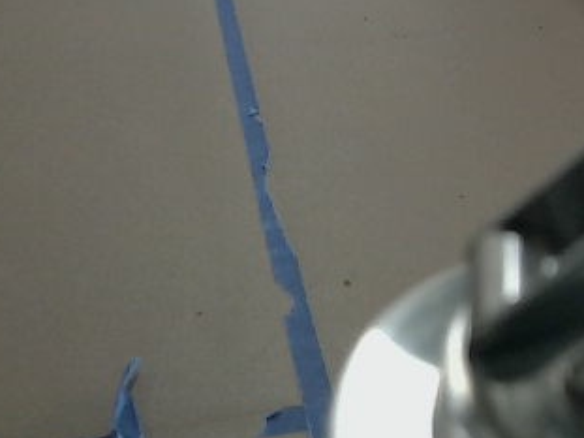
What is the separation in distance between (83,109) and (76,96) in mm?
12

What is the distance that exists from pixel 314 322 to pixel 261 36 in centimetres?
21.2

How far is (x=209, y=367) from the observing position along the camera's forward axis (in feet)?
0.96

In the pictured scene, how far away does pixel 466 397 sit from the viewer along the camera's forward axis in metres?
0.16

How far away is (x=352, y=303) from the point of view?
316 mm

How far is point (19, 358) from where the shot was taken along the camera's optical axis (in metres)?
0.30

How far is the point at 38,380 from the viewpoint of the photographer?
0.952 ft

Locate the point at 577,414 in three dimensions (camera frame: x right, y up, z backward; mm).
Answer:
(52, -36, -153)

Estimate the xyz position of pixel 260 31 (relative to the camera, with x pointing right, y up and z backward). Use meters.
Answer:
(-0.017, 0.101, -0.476)

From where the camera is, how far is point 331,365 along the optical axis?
0.29 meters

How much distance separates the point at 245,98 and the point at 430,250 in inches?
5.27

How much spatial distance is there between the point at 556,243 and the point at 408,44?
1.061ft

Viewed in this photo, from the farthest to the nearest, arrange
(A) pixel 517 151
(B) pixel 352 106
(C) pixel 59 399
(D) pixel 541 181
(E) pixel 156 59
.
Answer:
(E) pixel 156 59, (B) pixel 352 106, (A) pixel 517 151, (D) pixel 541 181, (C) pixel 59 399

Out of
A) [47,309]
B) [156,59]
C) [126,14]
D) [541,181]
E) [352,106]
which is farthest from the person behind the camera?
[126,14]

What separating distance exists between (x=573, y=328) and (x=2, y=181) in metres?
0.28

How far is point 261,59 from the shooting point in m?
0.45

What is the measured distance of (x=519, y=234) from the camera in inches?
6.54

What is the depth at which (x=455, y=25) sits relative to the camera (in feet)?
1.60

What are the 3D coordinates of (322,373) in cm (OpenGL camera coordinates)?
(1.0, -5.2, -29.1)

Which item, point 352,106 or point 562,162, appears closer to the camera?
point 562,162

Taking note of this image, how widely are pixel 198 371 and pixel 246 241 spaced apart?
0.07 m

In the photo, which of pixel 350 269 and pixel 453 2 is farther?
pixel 453 2

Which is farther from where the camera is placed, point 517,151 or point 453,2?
point 453,2
